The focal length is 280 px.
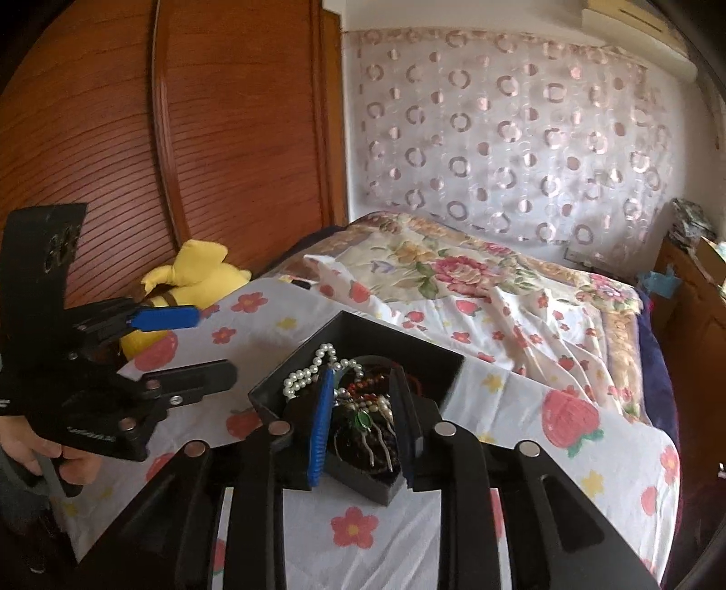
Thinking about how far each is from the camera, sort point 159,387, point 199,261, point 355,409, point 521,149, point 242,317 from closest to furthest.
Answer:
point 159,387 < point 355,409 < point 242,317 < point 199,261 < point 521,149

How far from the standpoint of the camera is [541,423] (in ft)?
0.696

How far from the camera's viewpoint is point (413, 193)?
1.928 m

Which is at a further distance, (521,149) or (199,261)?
(521,149)

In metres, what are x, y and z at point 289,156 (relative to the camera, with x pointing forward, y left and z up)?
(0.967, 0.283, 0.588)

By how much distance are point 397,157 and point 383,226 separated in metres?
0.968

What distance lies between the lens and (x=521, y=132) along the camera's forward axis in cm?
128.4

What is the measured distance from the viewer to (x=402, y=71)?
1.418 meters

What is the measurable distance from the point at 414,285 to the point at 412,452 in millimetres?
855

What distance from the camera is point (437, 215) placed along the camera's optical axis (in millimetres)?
1926

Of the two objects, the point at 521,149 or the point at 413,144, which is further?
the point at 413,144

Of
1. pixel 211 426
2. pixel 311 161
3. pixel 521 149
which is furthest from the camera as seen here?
pixel 521 149

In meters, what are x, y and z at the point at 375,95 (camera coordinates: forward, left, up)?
(1.620, -0.101, 1.535)

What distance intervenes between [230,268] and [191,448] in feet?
2.276

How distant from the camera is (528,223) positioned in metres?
1.579

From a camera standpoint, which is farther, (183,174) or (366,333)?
(183,174)

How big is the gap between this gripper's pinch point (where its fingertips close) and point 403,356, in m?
0.128

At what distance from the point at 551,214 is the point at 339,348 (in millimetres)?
1841

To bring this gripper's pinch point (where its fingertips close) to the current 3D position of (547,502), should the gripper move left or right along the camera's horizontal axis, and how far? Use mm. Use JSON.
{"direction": "right", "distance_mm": 43}

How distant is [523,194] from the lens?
1499mm

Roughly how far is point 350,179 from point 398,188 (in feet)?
1.388

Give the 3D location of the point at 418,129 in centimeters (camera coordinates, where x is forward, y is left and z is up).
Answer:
(163.0, -39.4, 122.2)

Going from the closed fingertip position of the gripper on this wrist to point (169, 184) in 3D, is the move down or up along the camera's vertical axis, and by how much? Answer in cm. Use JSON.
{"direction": "up", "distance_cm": 38.0}

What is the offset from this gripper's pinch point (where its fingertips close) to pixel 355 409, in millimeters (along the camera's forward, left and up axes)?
(69, 6, -40)

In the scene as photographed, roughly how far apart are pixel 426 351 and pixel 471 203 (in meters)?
1.818

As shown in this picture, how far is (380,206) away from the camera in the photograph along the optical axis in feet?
6.993

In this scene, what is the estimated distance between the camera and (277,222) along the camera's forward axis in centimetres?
103.5
